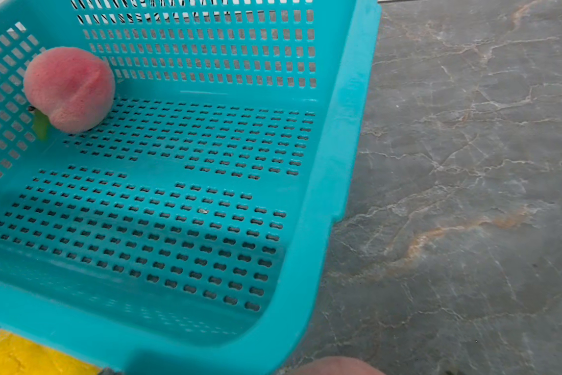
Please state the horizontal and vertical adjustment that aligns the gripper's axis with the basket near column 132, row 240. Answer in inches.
5 to the left; 3 down

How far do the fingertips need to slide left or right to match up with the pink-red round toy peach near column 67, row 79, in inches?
8 to the left

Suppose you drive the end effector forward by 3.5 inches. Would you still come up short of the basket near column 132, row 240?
yes

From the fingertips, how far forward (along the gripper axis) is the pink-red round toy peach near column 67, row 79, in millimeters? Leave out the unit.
235

